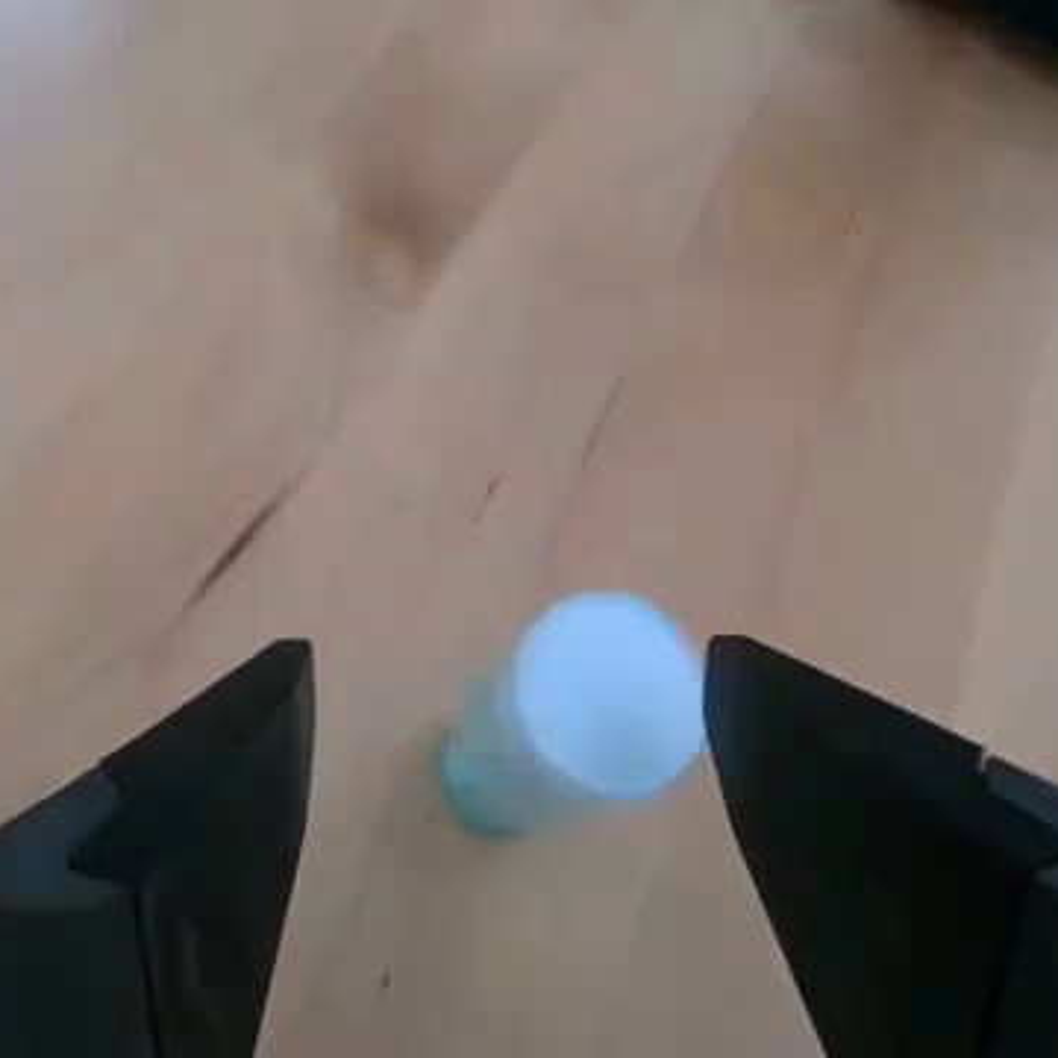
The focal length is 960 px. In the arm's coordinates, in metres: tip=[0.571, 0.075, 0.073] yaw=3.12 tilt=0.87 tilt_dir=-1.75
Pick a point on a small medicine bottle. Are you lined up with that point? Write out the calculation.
Small medicine bottle: at (574, 721)
Going straight down, the gripper lands at: (498, 725)
Error right in the picture ≈ 0.009 m
Error up in the picture ≈ -0.001 m
Picture right, in the arm's axes = (cos(yaw), sin(yaw)) = (cos(3.12), sin(3.12)) = (-1.000, 0.022)
Picture up, in the arm's axes = (-sin(yaw), cos(yaw)) = (-0.022, -1.000)
Move = error right · picture right + error up · picture up = 0.009 · (-1.000, 0.022) + (-0.001) · (-0.022, -1.000) = (-0.009, 0.001) m
Goal = tip + move = (0.571, 0.075) + (-0.009, 0.001) = (0.562, 0.076) m
Distance to move = √((-0.009)² + 0.001²) = 0.009 m
Lined up (within 0.02 m)? 0.009 < 0.02, so yes
